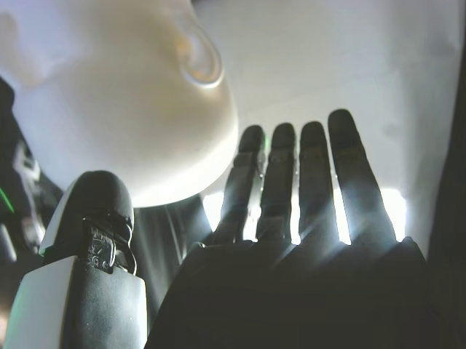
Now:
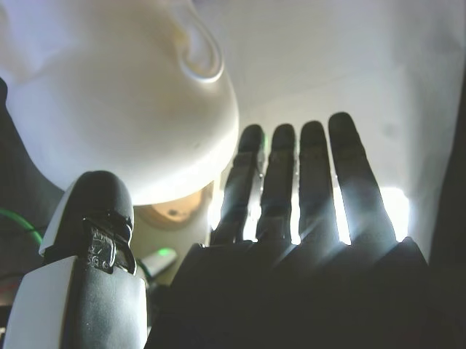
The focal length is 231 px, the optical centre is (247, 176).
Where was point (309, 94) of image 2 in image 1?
[308, 97]
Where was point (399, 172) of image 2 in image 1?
[396, 173]
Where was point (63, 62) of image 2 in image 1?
[69, 69]
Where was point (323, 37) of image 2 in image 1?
[321, 40]
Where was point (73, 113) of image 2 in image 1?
[79, 118]
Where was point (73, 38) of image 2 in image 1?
[79, 47]
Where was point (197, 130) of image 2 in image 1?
[198, 134]
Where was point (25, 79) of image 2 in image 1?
[32, 86]
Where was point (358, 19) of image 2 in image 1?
[355, 23]
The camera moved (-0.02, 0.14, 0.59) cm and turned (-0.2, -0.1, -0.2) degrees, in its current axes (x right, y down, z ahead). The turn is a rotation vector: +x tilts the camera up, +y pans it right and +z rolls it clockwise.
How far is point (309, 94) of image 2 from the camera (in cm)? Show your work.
Same point in image 1: (308, 97)
Lens distortion: small
Corrected for the turn = (308, 97) rotated by (0.2, 0.1, 0.2) degrees = (309, 96)
Parallax in y = 96 − 94 = 2 px, too small to triangulate
Depth ≈ 44.1 cm
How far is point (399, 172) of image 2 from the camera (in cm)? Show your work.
Same point in image 1: (396, 173)
Lens distortion: small
Corrected for the turn = (396, 173) rotated by (0.2, 0.1, 0.2) degrees = (397, 173)
Parallax in x = 397 − 399 = -2 px, too small to triangulate
Depth ≈ 46.3 cm
